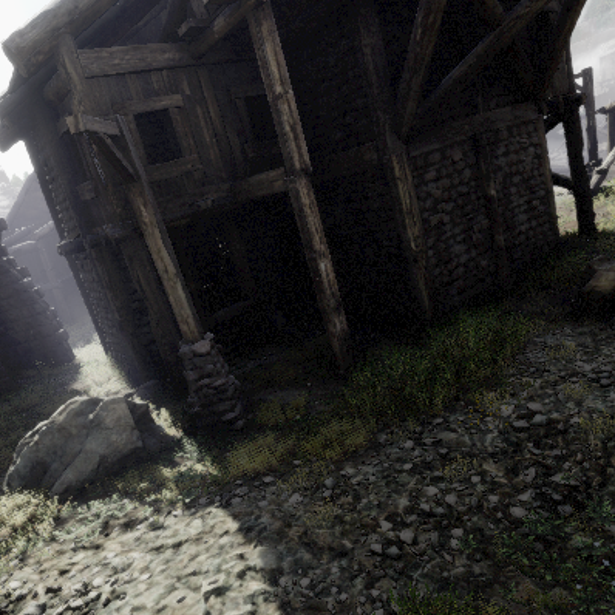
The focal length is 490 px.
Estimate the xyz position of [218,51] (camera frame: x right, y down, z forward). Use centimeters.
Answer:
(-176, -510, 1065)

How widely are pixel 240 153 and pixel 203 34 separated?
2.23 metres

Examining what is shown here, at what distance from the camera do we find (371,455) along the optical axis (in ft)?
21.8

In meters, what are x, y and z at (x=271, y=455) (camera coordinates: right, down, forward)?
(-0.51, 2.16, 7.01)

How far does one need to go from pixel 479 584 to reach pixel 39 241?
2826 cm

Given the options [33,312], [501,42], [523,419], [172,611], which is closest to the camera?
[172,611]

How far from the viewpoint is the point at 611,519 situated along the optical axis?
449cm

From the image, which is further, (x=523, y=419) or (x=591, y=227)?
(x=591, y=227)

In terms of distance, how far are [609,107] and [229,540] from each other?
85.0ft

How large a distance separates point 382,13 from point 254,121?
4.71 m

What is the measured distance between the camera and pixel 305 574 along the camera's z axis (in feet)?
15.6

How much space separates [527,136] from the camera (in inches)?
483

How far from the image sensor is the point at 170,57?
10.1 m

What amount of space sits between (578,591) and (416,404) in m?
4.00

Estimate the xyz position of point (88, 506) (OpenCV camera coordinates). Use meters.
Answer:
(-3.03, 2.79, 6.80)

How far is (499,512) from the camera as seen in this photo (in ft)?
16.9

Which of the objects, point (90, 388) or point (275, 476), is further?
point (90, 388)

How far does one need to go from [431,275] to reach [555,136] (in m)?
61.6

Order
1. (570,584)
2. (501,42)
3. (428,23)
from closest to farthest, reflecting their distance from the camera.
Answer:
(570,584) → (428,23) → (501,42)

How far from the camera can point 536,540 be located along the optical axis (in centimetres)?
478

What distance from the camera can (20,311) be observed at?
18057mm

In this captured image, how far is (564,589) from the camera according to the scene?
4017 mm
